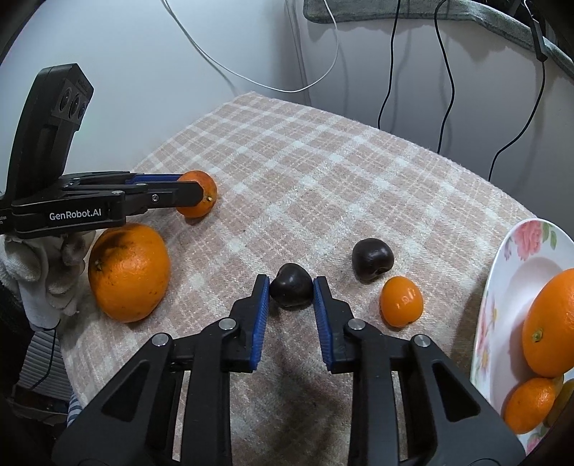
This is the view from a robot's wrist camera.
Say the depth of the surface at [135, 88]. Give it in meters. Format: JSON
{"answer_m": 0.216}
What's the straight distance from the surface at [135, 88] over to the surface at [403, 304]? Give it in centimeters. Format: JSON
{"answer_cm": 39.0}
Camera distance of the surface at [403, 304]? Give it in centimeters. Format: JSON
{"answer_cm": 9.5}
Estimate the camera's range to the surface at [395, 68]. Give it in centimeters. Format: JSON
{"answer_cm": 27.4}
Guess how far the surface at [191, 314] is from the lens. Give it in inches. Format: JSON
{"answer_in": 5.1}
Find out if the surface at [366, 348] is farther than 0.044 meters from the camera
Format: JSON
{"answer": true}
